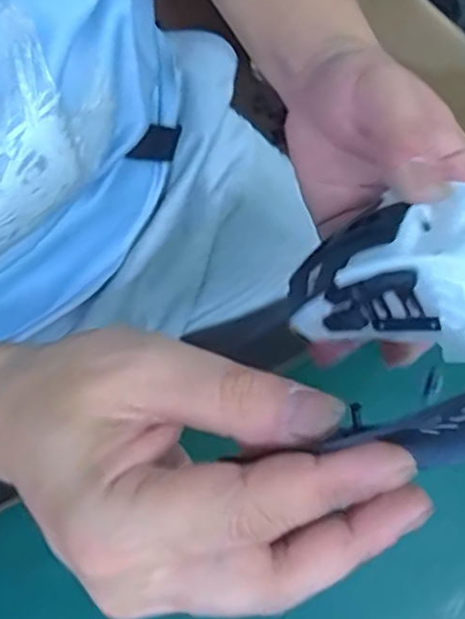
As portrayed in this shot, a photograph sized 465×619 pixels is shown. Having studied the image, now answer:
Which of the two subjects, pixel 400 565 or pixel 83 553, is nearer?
pixel 83 553

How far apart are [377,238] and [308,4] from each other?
157 millimetres

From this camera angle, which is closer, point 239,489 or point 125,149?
point 239,489

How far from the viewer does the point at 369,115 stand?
23.9 cm

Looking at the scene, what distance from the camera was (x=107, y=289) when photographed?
426mm

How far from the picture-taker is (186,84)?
447 mm

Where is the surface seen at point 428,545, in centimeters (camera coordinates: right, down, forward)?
(9.6, 11.4, 31.4)

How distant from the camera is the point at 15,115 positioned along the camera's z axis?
0.30 metres

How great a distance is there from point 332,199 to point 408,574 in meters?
0.18

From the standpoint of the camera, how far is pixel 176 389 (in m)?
0.20

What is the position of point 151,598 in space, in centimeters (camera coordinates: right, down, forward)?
(-2.3, 8.3, 19.6)

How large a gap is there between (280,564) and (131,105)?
0.27m

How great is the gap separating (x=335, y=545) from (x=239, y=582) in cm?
2.9

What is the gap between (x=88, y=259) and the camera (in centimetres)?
41.0

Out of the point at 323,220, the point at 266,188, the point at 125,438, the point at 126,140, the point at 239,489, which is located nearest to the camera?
the point at 239,489

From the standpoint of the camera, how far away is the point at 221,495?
0.17 meters

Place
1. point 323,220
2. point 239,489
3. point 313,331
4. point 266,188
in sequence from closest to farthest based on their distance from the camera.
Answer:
point 239,489 → point 313,331 → point 323,220 → point 266,188

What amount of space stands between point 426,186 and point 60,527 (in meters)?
0.15

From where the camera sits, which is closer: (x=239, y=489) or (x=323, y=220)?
(x=239, y=489)

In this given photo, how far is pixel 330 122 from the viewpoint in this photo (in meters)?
0.26

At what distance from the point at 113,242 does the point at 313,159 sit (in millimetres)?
170

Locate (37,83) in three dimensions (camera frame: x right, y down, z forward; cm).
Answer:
(-9.3, -10.9, 29.9)

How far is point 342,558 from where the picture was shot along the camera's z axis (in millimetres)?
186
